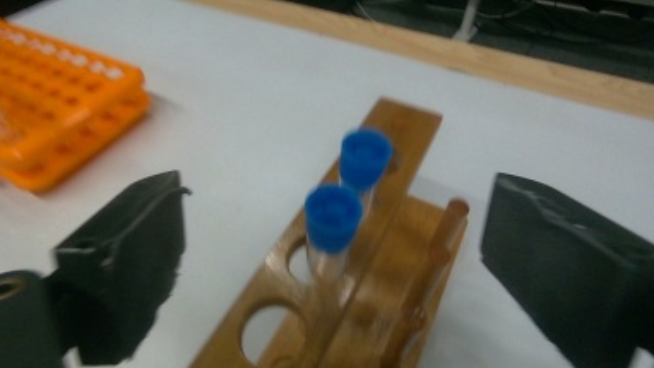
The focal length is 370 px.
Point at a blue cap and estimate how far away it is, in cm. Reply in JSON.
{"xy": [332, 207], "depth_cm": 10.6}
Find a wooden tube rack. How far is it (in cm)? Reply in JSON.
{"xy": [350, 334], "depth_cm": 18.8}
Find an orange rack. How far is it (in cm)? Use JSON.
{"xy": [72, 98], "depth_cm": 28.7}
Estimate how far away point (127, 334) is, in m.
0.07
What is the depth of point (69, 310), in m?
0.06
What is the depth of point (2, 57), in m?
0.34
